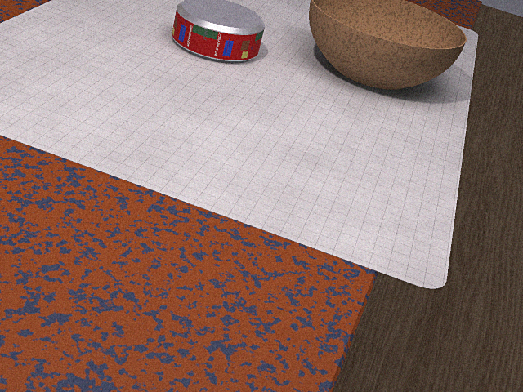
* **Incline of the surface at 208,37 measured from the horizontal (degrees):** 90
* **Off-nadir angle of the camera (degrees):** 60
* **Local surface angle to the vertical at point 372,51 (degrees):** 11
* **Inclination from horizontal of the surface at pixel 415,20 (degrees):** 77
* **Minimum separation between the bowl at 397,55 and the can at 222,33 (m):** 0.04
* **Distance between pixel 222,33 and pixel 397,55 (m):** 0.16
